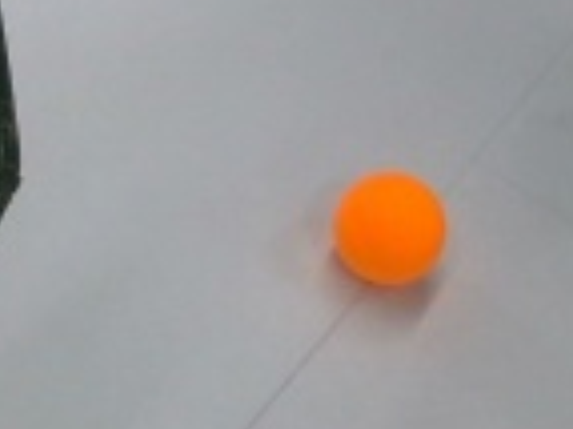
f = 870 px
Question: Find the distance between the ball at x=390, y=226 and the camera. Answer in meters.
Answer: I'd say 0.299 m.

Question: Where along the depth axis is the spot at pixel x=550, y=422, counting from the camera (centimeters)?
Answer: It's 30.1 cm away.

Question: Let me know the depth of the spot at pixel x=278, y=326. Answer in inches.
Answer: 12.0 in from the camera.

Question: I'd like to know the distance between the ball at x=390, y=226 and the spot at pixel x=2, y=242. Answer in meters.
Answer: About 0.134 m.

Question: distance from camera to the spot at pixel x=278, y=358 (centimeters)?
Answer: Its depth is about 29.7 cm.

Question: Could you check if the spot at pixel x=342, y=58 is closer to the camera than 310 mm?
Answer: No

